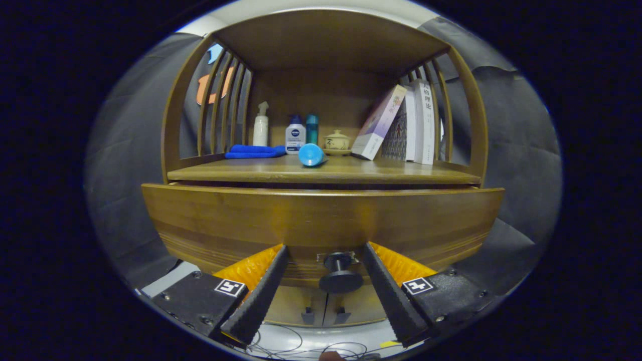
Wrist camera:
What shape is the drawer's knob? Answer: The drawer's knob is round.
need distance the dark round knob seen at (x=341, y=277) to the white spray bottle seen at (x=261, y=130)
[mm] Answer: 461 mm
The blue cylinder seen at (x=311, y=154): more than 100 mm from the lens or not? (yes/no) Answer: Yes
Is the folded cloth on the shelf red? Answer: No, it's blue.
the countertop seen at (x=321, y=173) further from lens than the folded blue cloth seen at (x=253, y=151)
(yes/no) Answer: No
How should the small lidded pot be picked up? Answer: Grip it gently around the body and keep it level so the lid doesn't fall off.
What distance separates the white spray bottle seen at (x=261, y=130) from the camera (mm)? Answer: 426 mm
